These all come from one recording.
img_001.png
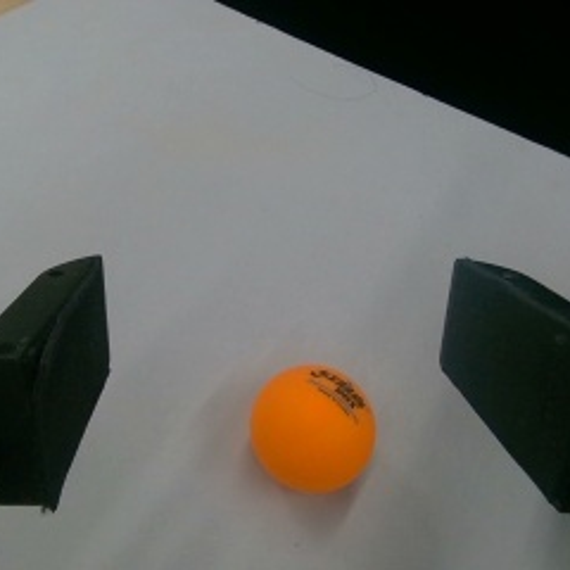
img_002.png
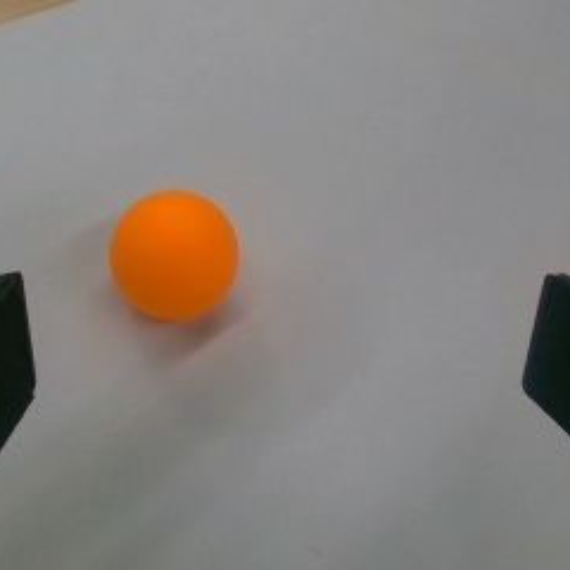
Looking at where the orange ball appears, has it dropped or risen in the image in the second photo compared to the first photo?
risen
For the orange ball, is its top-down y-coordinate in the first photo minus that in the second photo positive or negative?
positive
